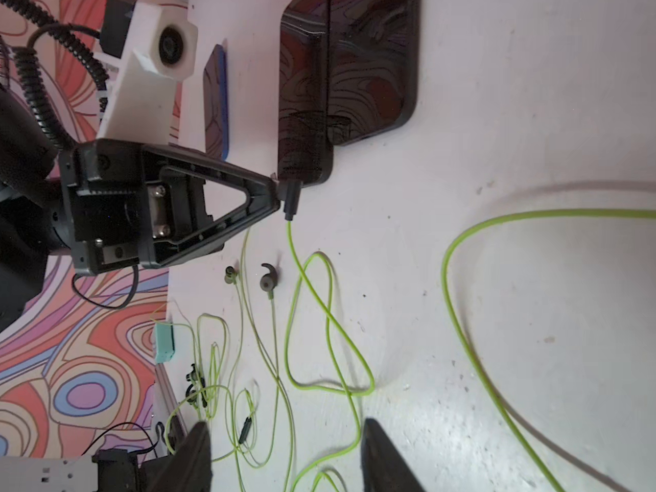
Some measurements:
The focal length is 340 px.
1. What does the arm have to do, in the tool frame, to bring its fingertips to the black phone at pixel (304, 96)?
right: 12 millimeters / up: 62 millimeters / forward: 241 millimeters
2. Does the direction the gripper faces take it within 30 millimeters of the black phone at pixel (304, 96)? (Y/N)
N
